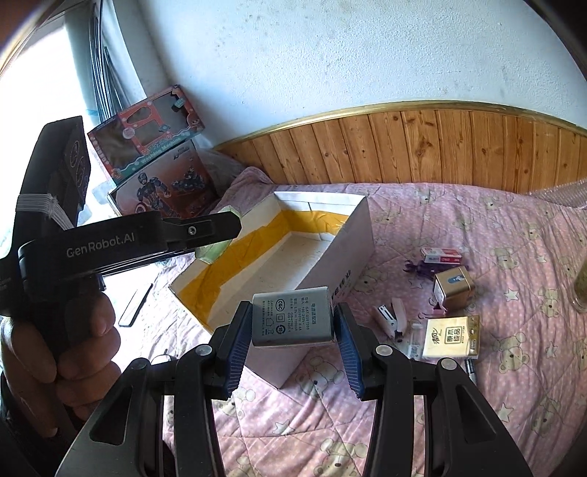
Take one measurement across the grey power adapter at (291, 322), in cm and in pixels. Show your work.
Physical span ≈ 2.9 cm
Edges: (290, 290), (293, 345)
Span in the image = √((293 − 290)² + (345 − 290)²) = 55 px
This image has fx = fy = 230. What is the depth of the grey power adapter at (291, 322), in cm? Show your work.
Distance from the camera = focal length × physical span ÷ span in the image = 230 × 2.9 ÷ 55 = 12.1 cm
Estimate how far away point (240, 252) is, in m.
0.46
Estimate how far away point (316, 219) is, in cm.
46.5
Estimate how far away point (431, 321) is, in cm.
24.6
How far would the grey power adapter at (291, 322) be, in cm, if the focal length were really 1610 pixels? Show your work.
Distance from the camera = focal length × physical span ÷ span in the image = 1610 × 2.9 ÷ 55 = 84.9 cm
